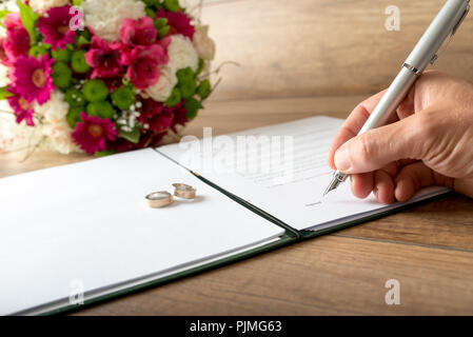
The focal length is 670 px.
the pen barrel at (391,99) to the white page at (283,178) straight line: 108 millimetres
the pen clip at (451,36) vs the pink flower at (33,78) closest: The pen clip
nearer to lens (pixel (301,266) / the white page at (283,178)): Pixel (301,266)
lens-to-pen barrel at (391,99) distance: 481 millimetres
